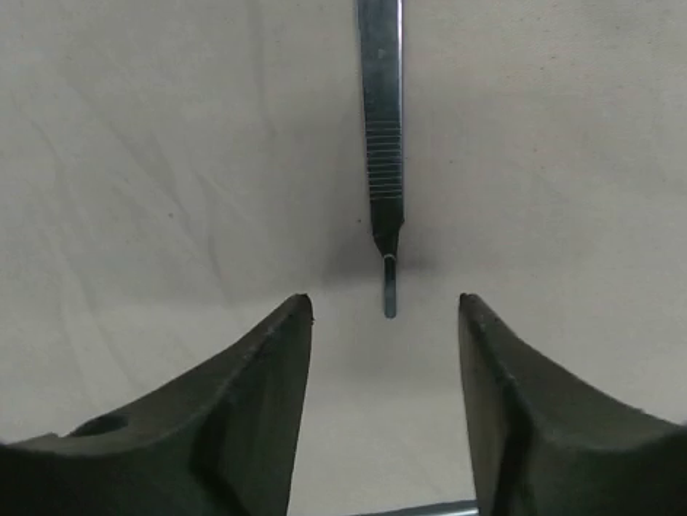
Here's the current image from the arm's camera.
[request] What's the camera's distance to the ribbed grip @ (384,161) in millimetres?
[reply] The camera is 151mm from the ribbed grip @ (384,161).
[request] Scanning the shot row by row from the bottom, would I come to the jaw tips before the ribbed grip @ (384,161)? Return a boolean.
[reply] True.
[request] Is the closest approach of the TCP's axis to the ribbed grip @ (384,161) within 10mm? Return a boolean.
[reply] False
